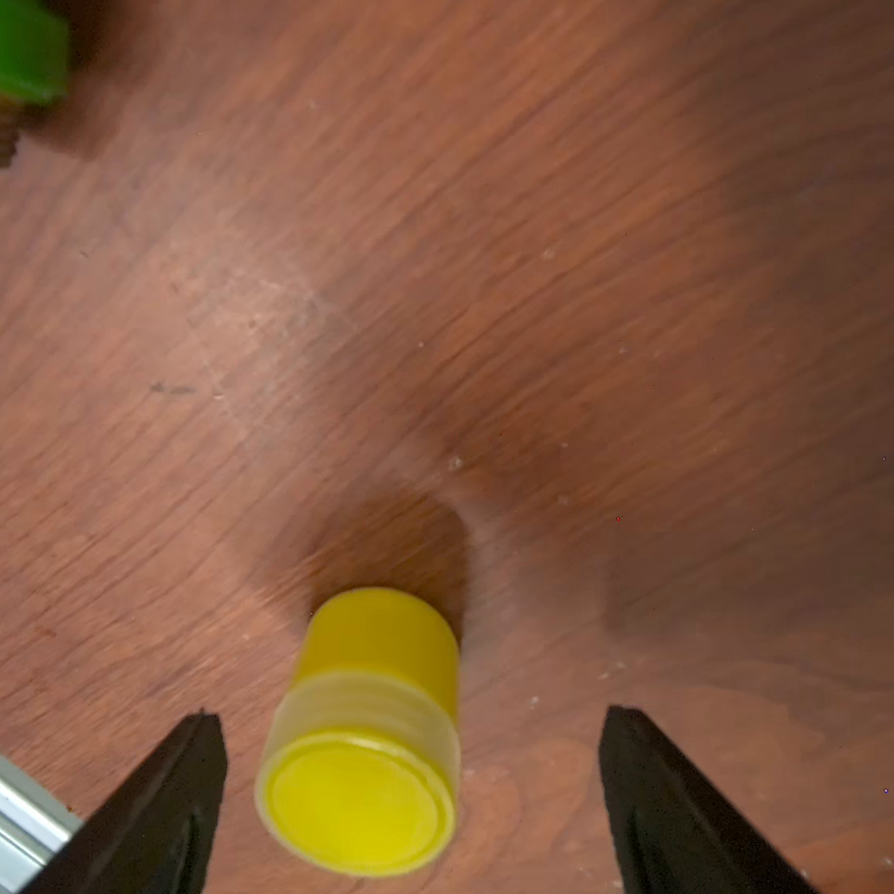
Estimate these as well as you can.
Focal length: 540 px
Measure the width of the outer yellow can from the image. 3.3 cm
